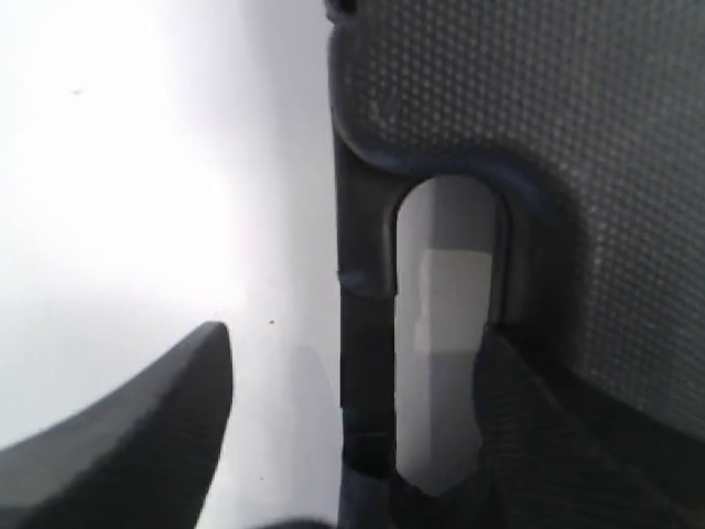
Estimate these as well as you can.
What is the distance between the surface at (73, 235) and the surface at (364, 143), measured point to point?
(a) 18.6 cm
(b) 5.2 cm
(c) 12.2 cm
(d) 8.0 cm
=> (c) 12.2 cm
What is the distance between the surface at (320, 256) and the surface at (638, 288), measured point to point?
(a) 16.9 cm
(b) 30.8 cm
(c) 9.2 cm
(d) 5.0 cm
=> (c) 9.2 cm
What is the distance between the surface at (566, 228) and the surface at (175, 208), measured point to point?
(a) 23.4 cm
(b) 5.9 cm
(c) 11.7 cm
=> (c) 11.7 cm
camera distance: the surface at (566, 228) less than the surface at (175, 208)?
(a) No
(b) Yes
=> (b) Yes
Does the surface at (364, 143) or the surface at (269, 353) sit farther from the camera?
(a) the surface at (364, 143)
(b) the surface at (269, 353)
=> (b) the surface at (269, 353)
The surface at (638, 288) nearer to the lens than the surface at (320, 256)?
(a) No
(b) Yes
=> (b) Yes
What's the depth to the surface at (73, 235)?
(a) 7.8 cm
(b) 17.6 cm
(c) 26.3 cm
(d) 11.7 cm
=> (b) 17.6 cm
